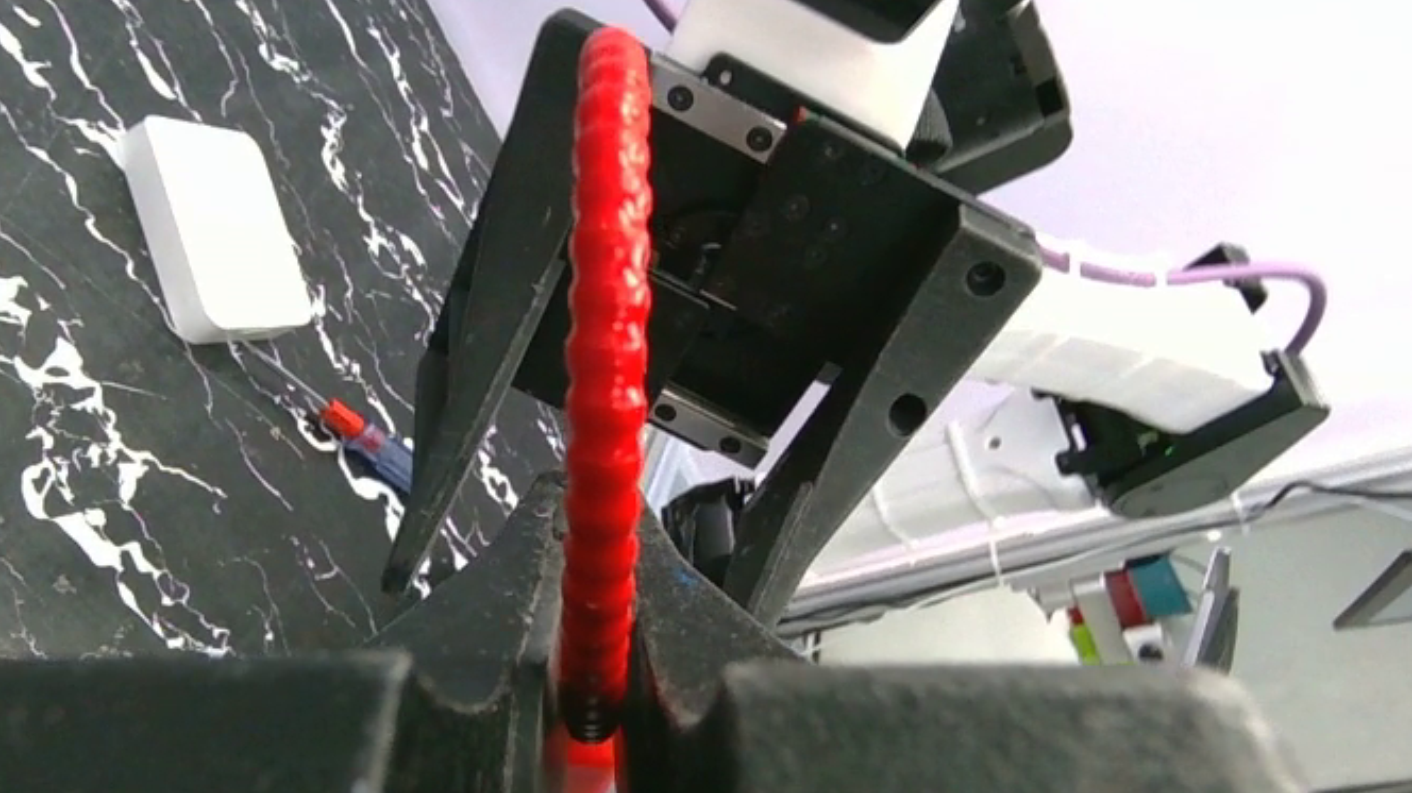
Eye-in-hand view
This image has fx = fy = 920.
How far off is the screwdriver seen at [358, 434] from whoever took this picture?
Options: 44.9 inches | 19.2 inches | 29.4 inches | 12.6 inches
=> 19.2 inches
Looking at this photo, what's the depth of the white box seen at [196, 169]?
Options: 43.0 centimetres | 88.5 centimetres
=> 43.0 centimetres
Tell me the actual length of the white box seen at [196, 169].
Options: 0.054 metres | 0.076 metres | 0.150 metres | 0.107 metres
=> 0.107 metres
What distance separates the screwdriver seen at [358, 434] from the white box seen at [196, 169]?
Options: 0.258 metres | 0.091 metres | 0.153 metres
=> 0.153 metres
